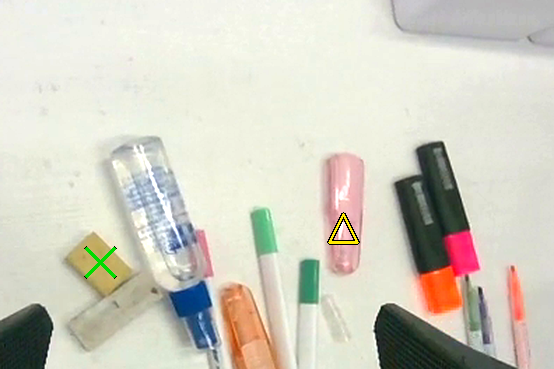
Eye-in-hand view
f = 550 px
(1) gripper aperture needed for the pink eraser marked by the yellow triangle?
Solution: Somewhere near 2.7 centimeters.
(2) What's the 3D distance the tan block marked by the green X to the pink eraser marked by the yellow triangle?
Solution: 16.8 centimeters
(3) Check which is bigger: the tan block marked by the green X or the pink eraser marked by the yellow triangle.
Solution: bigger is the pink eraser
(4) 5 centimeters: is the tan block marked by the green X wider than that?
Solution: No
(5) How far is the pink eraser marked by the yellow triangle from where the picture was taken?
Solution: 38.0 centimeters.
